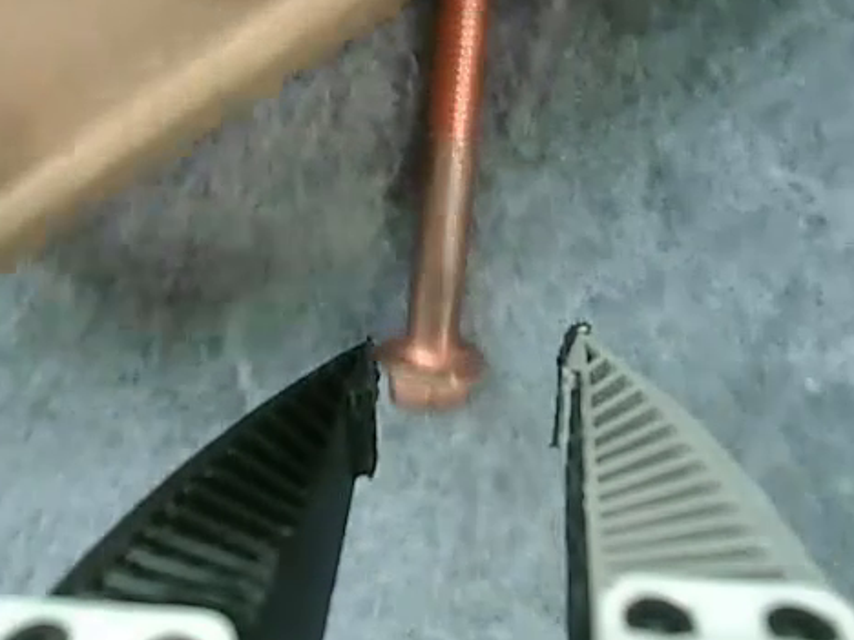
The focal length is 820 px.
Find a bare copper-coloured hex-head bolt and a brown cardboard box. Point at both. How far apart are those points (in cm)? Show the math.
Bare copper-coloured hex-head bolt: at (435, 367), depth ≈ 14.7 cm
Brown cardboard box: at (20, 72), depth ≈ 14.9 cm
Difference in the image plane ≈ 9.1 cm
Depth difference = 14.9 - 14.7 = 0.2 cm
Total distance = sqrt(difference in the image plane^2 + depth difference^2) = sqrt(9.1^2 + 0.2^2) = 9.1 cm
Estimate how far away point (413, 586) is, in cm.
17.0
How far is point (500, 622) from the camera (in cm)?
17.1
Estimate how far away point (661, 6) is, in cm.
13.8
